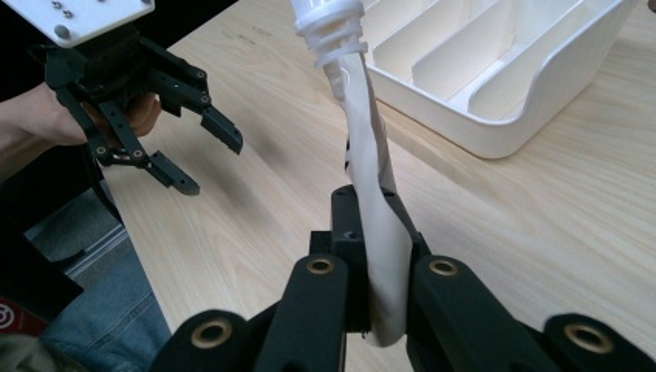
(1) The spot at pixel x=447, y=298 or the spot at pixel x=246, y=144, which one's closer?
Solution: The spot at pixel x=447, y=298.
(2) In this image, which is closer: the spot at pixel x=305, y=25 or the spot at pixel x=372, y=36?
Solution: The spot at pixel x=305, y=25.
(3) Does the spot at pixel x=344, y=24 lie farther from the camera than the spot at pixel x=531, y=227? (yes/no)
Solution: No.
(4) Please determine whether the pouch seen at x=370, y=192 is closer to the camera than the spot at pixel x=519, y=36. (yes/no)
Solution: Yes.
